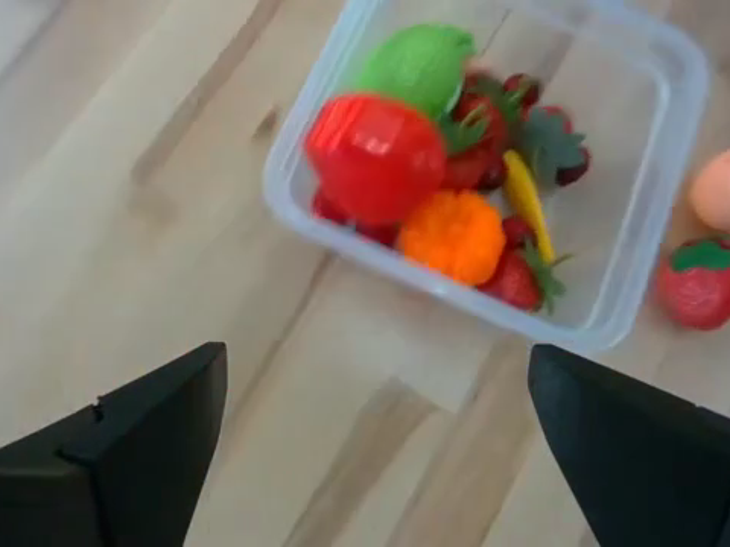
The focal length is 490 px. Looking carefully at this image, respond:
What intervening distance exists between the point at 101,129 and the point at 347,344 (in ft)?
0.60

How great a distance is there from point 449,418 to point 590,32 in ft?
0.85

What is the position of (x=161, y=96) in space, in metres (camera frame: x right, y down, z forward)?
(-0.117, -0.102, 0.277)

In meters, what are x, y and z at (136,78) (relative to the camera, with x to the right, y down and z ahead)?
(-0.132, -0.113, 0.277)

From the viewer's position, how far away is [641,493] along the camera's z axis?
0.08 m

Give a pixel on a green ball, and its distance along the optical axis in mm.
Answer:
(415, 64), 246 mm

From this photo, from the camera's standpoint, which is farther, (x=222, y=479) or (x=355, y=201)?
(x=222, y=479)

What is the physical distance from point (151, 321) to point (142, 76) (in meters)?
0.14

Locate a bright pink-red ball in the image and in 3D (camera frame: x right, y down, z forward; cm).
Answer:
(374,152), at (0.4, -5.2, 21.2)

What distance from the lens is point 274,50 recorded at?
292 mm

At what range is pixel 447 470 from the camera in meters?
0.26

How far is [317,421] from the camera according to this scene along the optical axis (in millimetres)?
255

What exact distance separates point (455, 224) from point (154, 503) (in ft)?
0.65

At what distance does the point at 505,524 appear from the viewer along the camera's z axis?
0.847 feet

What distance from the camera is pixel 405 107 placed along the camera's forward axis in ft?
0.74

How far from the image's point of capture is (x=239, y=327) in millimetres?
258

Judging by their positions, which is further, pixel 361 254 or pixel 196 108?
pixel 196 108

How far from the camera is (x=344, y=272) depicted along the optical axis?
272 millimetres
